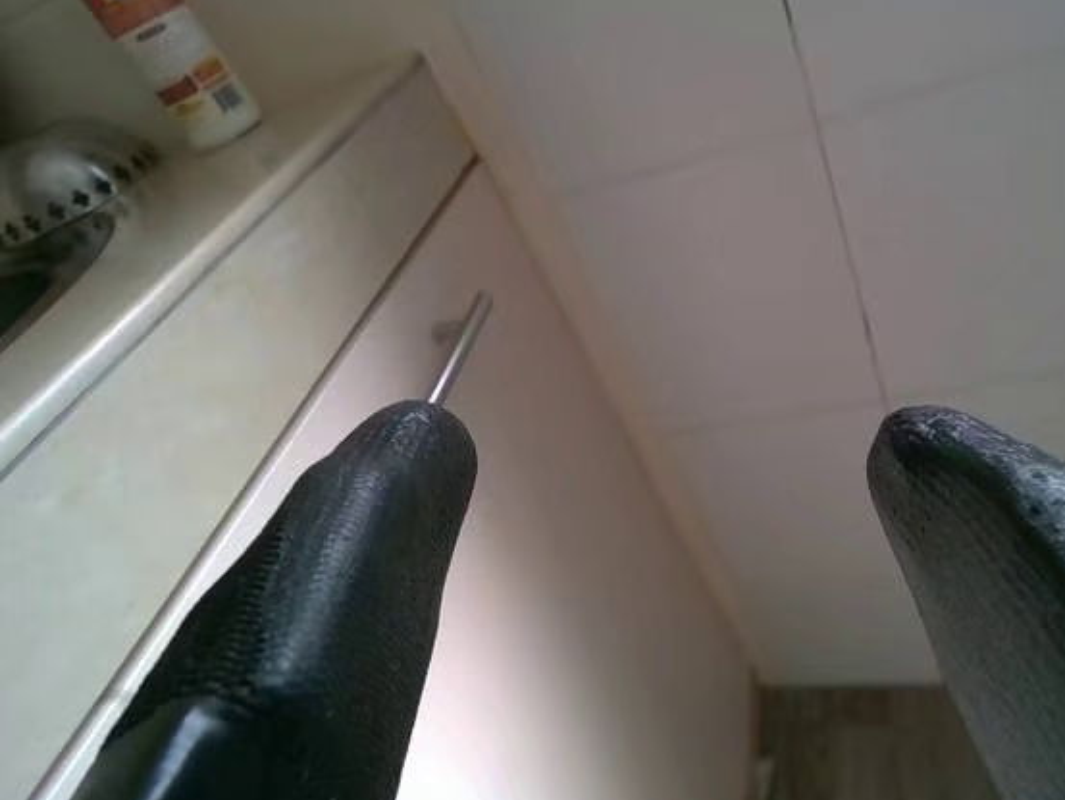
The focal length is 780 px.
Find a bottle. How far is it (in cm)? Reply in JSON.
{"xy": [149, 26], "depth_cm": 45.1}
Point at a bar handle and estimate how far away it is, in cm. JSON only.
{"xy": [457, 346], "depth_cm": 44.1}
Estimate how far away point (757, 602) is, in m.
0.862
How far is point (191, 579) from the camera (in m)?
0.289
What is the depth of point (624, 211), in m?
0.555
